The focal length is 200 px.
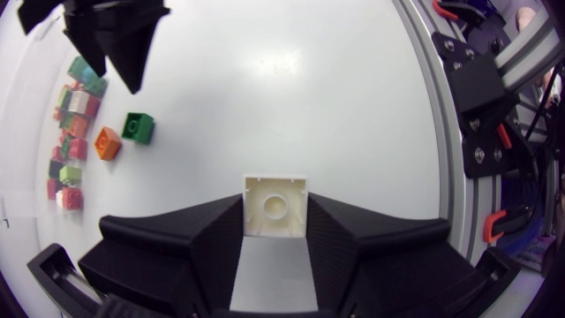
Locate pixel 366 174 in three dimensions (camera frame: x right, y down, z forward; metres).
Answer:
(0.082, 0.027, 0.163)

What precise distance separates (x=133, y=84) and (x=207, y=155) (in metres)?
0.10

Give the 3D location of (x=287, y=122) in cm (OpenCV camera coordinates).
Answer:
(1.2, -2.0, 18.2)

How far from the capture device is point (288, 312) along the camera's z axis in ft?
0.46

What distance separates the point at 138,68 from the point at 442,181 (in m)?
0.29

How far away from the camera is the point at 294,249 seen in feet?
0.51

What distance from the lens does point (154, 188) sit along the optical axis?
0.600ft

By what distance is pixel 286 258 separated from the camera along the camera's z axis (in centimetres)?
15.4

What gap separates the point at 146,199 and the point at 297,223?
175mm

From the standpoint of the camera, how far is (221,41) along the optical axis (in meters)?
0.22

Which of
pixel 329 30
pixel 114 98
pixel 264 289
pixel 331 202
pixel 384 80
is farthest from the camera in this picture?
pixel 114 98

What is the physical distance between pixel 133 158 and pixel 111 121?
84 mm

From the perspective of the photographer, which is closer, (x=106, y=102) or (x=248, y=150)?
(x=248, y=150)

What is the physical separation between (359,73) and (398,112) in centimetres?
5.6

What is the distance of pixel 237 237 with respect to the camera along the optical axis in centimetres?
8.4

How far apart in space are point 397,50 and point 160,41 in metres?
0.32

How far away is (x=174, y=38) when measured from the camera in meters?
0.23

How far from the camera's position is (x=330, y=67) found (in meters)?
0.19

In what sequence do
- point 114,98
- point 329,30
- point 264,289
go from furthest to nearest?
point 114,98
point 329,30
point 264,289

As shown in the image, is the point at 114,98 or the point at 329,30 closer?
the point at 329,30

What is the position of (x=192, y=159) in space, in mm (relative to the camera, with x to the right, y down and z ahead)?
(-80, 15, 184)

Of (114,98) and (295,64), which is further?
(114,98)

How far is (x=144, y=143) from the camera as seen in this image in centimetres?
18.7
